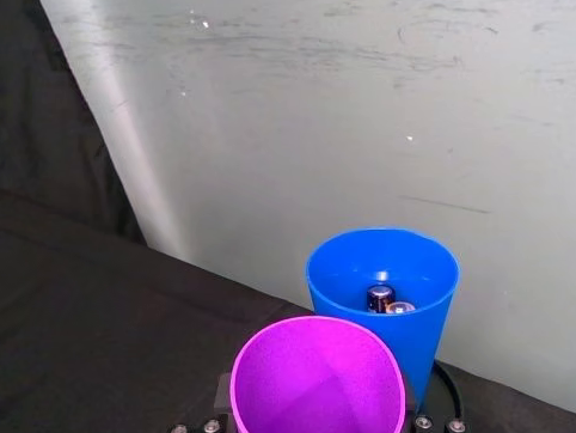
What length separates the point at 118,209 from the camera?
0.935 metres

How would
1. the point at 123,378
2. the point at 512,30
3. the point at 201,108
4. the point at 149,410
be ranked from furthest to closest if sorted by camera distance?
the point at 201,108, the point at 512,30, the point at 123,378, the point at 149,410

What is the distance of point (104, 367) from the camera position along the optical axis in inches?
15.96

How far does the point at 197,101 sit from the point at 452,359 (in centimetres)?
61.4

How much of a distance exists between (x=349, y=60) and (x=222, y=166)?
0.336 metres

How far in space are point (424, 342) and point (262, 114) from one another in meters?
0.586

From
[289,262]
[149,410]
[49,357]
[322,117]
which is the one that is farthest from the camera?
[289,262]

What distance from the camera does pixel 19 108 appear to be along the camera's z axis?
788 millimetres

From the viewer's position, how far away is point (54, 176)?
852mm

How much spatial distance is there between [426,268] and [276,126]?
1.749 ft

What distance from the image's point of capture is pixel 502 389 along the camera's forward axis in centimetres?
34.1

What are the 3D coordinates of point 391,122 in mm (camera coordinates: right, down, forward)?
(134, -121, 617)

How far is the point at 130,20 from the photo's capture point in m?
0.794

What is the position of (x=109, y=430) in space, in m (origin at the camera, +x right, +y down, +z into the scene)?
(-0.137, 0.164, 0.352)

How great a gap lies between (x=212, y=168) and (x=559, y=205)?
0.565 metres

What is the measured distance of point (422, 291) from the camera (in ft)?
0.776

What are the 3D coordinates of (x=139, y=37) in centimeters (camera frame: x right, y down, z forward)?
(-25.3, -30.3, 80.3)

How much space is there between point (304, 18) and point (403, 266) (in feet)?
1.523

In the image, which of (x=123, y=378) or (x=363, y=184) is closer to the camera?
(x=123, y=378)

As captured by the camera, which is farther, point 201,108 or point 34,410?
point 201,108

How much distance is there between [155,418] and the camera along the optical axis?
35.6 cm

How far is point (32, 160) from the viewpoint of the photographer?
824 millimetres
